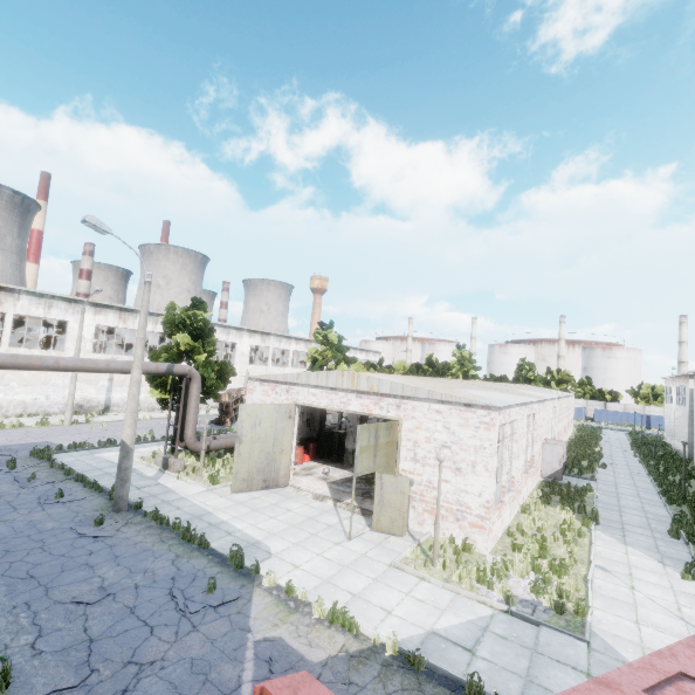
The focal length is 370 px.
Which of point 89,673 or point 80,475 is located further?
point 80,475

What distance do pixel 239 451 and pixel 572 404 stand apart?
4831cm

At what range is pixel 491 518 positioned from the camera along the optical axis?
13299 mm

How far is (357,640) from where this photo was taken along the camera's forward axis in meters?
8.30

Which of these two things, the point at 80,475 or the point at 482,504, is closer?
the point at 482,504

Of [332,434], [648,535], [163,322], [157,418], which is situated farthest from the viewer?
[157,418]

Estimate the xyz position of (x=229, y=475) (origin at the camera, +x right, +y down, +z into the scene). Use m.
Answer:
(-6.00, 6.53, 19.02)

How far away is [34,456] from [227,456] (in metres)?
9.64

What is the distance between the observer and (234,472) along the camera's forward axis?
16352 mm

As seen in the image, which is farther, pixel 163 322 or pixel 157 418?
pixel 157 418

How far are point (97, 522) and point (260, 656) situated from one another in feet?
26.6

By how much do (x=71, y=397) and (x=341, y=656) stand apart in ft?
93.6

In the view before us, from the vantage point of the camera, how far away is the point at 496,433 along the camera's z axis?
1357 centimetres

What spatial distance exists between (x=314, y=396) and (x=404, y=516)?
259 inches

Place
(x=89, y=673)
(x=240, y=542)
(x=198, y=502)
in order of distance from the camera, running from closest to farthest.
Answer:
(x=89, y=673) → (x=240, y=542) → (x=198, y=502)

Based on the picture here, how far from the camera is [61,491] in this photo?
46.7 feet

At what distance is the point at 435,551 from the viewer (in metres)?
11.8

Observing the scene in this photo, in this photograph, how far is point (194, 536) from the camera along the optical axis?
11802mm

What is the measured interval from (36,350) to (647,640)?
38273 millimetres

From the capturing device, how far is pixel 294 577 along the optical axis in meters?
10.5

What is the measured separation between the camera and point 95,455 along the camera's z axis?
20.4 metres

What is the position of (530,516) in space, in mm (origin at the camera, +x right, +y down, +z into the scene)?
(7681, 7134, 16149)

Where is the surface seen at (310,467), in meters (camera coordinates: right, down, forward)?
(-2.15, 6.89, 21.56)
